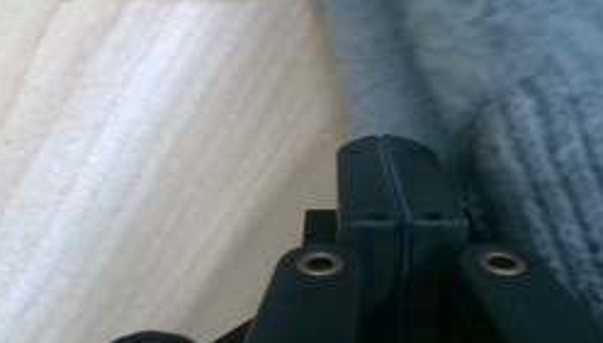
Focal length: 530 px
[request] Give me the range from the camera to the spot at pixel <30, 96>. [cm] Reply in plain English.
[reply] About 13.2 cm from the camera.
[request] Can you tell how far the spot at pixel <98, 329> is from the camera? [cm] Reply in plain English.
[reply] Estimated at 11.5 cm.
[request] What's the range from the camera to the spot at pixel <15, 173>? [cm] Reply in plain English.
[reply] It's 12.5 cm away.
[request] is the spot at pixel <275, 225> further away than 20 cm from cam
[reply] No.
